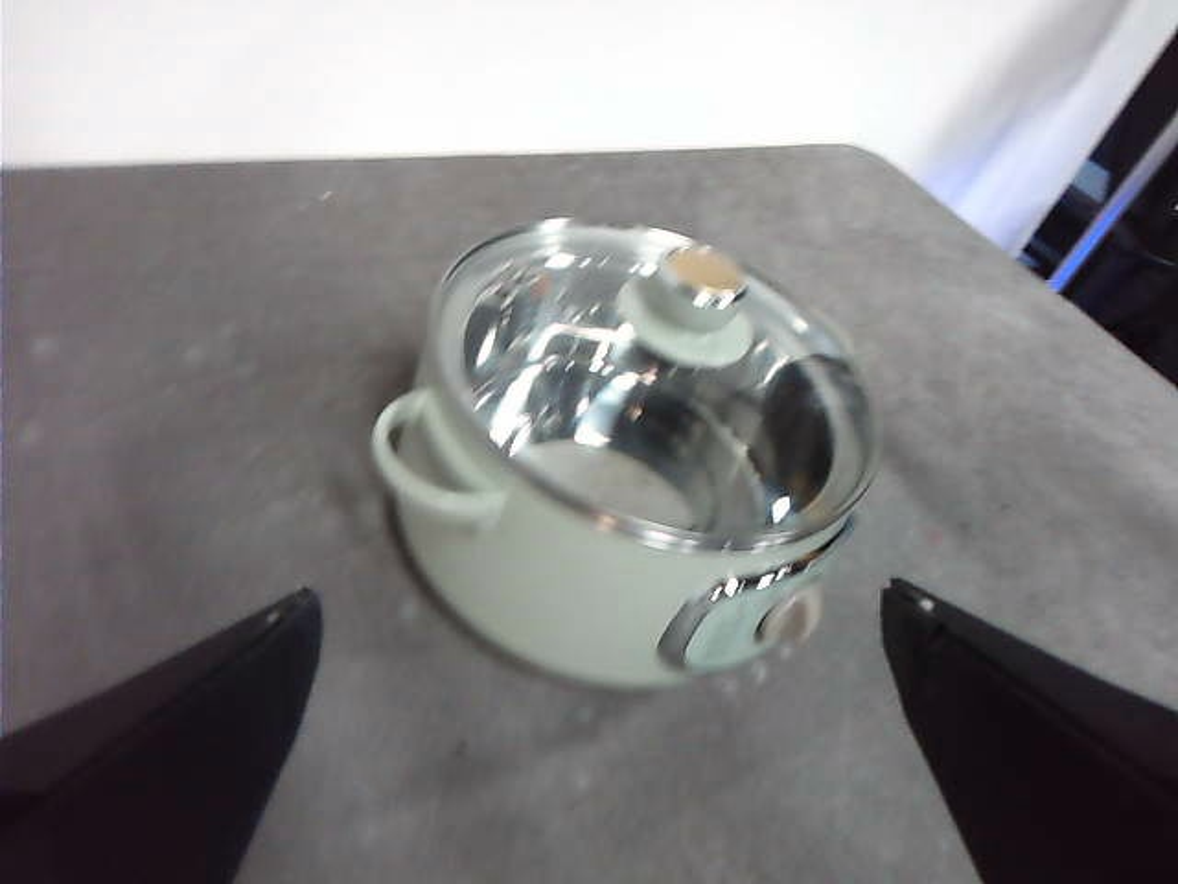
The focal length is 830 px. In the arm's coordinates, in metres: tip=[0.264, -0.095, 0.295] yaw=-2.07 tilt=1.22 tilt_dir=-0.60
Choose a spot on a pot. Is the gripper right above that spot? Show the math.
Pot: pixel (610, 551)
Going straight down, the gripper lands: below the picture
Gap right in the picture: about 0.042 m
Gap up in the picture: about 0.154 m
Picture right, in the arm's axes = (cos(yaw), sin(yaw)) = (cos(-2.07), sin(-2.07)) = (-0.479, -0.878)
Picture up, in the arm's axes = (-sin(yaw), cos(yaw)) = (0.878, -0.479)
Move = gap right * picture right + gap up * picture up = 0.042 * (-0.479, -0.878) + 0.154 * (0.878, -0.479) = (0.115, -0.111) m
New position = tip + move = (0.264, -0.095) + (0.115, -0.111) = (0.379, -0.206) m
Length of the move = sqrt(0.115^2 + (-0.111)^2) = 0.160 m
Lined up (within 0.02 m)? 0.160 >= 0.02, so no
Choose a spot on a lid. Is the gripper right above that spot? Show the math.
Lid: pixel (645, 387)
Going straight down, the gripper lands: below the picture
Gap right in the picture: about 0.078 m
Gap up in the picture: about 0.332 m
Picture right, in the arm's axes = (cos(yaw), sin(yaw)) = (cos(-2.07), sin(-2.07)) = (-0.479, -0.878)
Picture up, in the arm's axes = (-sin(yaw), cos(yaw)) = (0.878, -0.479)
Move = gap right * picture right + gap up * picture up = 0.078 * (-0.479, -0.878) + 0.332 * (0.878, -0.479) = (0.254, -0.228) m
New position = tip + move = (0.264, -0.095) + (0.254, -0.228) = (0.518, -0.323) m
Length of the move = sqrt(0.254^2 + (-0.228)^2) = 0.341 m
Lined up (within 0.02 m)? 0.341 >= 0.02, so no
